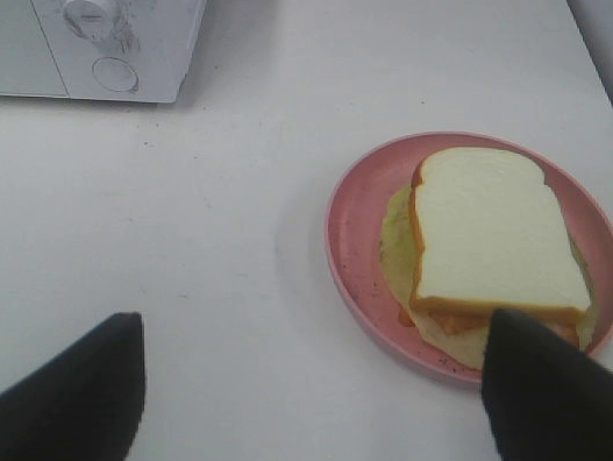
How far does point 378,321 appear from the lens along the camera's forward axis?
1.303ft

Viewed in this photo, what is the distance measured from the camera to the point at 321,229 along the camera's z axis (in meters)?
0.447

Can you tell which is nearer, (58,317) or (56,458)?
(56,458)

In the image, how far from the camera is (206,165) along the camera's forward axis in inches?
19.03

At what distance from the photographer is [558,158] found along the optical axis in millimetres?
496

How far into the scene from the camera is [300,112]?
0.523 m

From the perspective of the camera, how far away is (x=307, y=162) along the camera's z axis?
0.488 m

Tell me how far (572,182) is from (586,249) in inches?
2.05

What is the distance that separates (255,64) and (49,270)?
0.886 ft

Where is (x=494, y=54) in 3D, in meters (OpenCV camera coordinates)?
(0.190, -0.178, 0.579)

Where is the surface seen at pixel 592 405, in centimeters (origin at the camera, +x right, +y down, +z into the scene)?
(4.0, 2.4, 8.3)

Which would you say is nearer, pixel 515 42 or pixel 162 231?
pixel 162 231

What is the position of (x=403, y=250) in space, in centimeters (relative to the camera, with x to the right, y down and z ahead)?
(6.7, 1.4, 40.2)

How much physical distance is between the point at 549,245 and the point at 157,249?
275 millimetres

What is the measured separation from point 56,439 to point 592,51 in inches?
26.06

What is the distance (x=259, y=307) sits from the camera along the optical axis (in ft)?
1.338

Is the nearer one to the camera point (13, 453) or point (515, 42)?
point (13, 453)

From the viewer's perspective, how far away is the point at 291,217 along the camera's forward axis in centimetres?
45.4

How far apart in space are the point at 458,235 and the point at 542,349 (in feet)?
0.956

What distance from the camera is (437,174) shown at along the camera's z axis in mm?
414

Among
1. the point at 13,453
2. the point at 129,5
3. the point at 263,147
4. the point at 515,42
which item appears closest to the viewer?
the point at 13,453

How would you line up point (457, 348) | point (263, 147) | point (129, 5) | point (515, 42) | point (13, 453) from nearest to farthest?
point (13, 453) < point (457, 348) < point (129, 5) < point (263, 147) < point (515, 42)

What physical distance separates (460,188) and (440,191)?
0.61 inches
